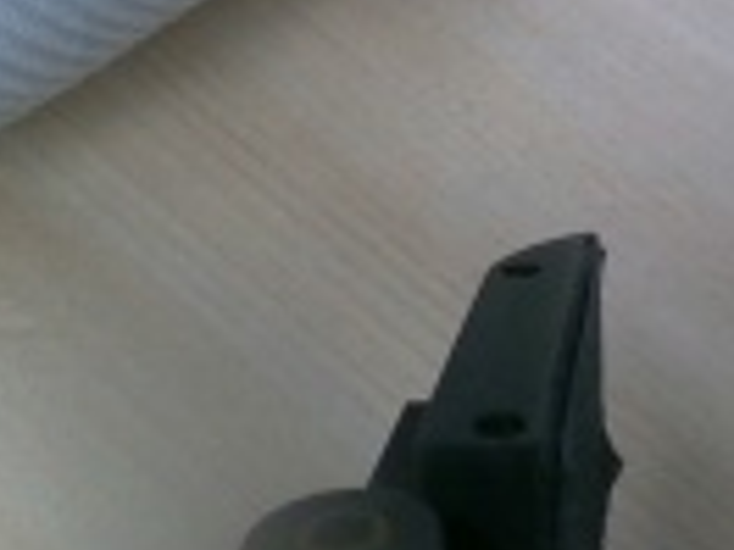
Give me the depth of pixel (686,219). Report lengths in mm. 130
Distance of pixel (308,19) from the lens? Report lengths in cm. 14.5
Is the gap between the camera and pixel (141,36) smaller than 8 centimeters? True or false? False.
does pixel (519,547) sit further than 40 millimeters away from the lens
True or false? True.
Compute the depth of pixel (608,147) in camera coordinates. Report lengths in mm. 133
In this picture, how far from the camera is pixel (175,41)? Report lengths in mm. 151
